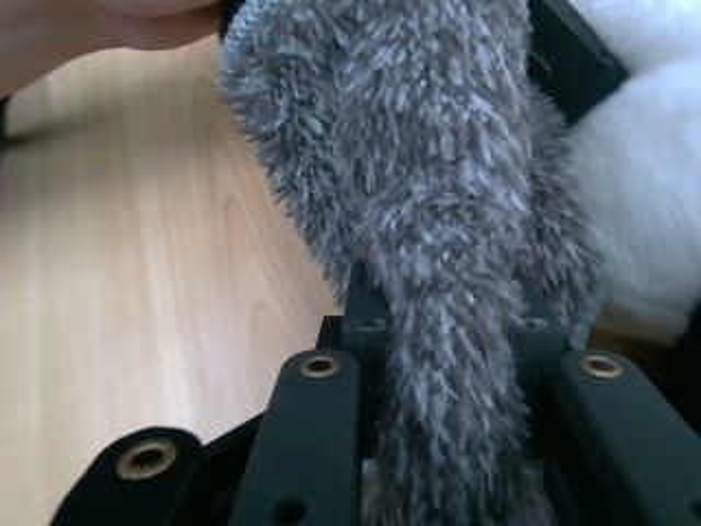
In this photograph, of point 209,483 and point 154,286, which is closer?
point 209,483

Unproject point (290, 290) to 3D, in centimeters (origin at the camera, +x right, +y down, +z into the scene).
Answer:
(-2.5, 1.2, 20.3)

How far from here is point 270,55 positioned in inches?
3.71

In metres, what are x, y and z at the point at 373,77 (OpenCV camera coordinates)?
(0.004, -0.033, 0.085)

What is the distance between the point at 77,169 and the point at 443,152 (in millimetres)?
251

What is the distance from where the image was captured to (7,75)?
0.210 metres

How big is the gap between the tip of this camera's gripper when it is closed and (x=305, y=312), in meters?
0.094

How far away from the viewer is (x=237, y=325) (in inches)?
8.00

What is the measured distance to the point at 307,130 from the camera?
9.6 cm

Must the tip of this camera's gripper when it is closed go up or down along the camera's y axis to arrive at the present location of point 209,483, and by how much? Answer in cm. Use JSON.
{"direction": "down", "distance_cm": 2.0}

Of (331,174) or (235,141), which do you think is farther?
(235,141)

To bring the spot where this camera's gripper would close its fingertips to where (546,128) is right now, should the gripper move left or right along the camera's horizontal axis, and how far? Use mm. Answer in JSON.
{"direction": "right", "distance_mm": 22}

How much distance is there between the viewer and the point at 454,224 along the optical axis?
0.257ft

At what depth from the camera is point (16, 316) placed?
238 mm

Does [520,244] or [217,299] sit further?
[217,299]

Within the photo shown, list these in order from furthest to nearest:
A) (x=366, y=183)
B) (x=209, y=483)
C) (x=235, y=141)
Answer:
(x=235, y=141), (x=366, y=183), (x=209, y=483)

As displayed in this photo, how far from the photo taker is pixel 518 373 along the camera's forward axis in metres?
0.075

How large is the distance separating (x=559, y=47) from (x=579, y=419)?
9.1 cm

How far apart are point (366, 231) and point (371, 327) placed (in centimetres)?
1.8

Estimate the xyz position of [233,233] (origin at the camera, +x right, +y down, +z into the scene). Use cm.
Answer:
(-5.3, -1.4, 22.3)

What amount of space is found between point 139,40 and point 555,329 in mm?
193

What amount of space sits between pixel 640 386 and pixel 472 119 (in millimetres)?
50

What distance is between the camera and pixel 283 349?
0.193 metres

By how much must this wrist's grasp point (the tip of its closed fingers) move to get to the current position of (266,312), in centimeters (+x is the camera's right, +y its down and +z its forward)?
(-5.4, 1.2, 9.1)

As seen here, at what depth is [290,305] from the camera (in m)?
0.200

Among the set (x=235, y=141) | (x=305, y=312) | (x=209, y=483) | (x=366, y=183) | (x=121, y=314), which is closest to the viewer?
(x=209, y=483)

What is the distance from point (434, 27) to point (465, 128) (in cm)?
1.9
